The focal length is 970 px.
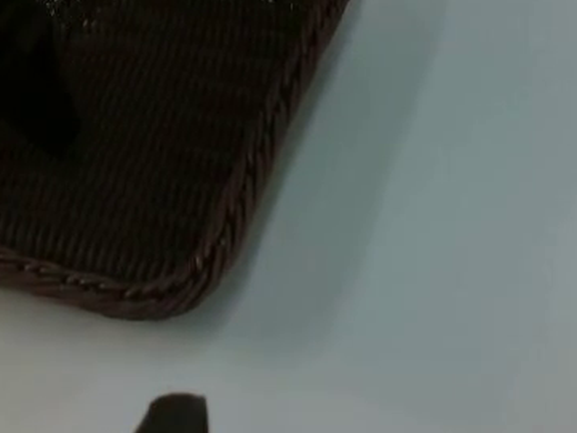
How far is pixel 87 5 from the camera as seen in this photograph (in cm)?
58.0

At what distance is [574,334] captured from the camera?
0.447 meters

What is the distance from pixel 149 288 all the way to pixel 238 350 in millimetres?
59

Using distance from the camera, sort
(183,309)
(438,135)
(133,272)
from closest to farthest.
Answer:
(183,309) < (133,272) < (438,135)

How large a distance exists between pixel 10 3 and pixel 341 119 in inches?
7.50

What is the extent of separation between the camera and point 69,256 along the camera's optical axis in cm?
46.5

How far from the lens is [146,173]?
0.500 m

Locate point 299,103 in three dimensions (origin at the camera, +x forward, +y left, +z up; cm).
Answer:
(47.9, -0.6, 5.6)

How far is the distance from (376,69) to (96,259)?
20.2 cm

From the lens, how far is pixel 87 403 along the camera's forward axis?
425mm

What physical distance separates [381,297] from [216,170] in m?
0.110

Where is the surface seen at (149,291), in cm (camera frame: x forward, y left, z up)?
(40.4, 5.8, -3.1)

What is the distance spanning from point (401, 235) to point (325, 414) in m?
0.106

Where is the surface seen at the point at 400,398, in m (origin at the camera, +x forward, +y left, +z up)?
(0.426, -0.048, -0.079)

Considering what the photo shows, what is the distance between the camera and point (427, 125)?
0.531 metres

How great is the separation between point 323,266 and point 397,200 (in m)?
0.057

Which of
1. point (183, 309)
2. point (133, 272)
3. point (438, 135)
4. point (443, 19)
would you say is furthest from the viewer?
point (443, 19)

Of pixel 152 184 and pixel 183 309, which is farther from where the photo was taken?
pixel 152 184

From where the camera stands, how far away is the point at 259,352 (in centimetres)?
44.1

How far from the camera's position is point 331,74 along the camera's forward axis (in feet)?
1.831

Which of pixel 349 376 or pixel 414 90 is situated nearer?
pixel 349 376

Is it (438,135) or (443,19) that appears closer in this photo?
(438,135)

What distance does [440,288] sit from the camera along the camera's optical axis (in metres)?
0.463
